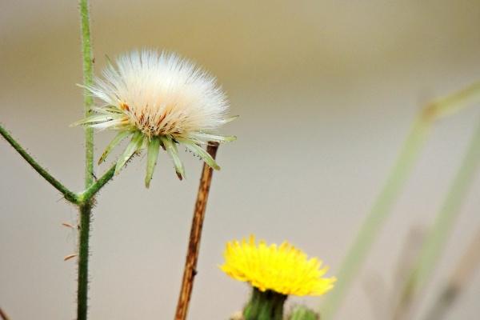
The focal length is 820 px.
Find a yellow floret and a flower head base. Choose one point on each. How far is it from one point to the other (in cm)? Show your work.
Yellow floret: at (275, 268), depth ≈ 14.4 cm
Flower head base: at (158, 108), depth ≈ 14.3 cm
Gap in the image plane ≈ 3.5 cm
Depth gap = 14.4 - 14.3 = 0.1 cm
Distance = √(gap in the image plane² + depth gap²) = √(3.5² + 0.1²) = 3.5 cm
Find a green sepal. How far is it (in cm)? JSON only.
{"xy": [151, 158], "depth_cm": 14.1}
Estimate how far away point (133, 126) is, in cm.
14.2
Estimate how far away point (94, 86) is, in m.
0.147
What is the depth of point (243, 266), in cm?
14.1
